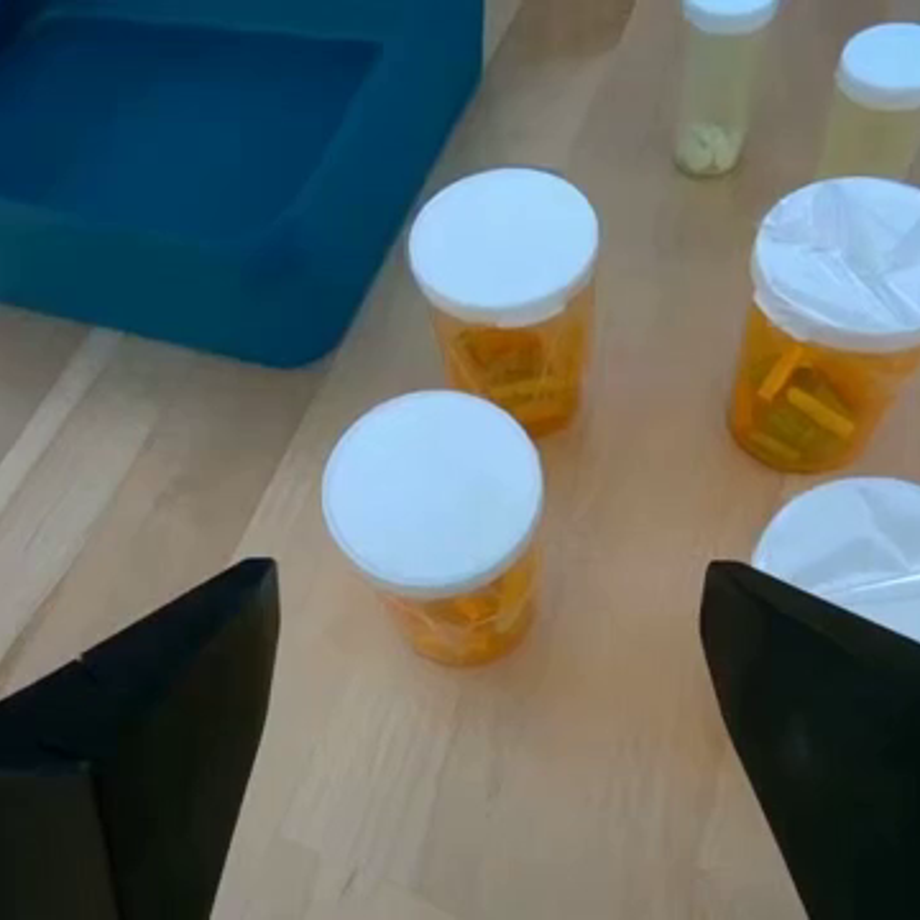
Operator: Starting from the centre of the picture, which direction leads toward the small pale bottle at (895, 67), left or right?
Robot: Right
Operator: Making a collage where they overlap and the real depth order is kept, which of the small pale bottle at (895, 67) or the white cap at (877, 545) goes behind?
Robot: The small pale bottle
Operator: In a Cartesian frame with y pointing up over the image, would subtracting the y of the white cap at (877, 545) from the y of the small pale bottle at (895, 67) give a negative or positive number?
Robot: Positive
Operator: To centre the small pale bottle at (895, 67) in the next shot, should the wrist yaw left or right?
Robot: Right
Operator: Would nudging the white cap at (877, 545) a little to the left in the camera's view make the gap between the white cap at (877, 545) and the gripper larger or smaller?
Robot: Smaller
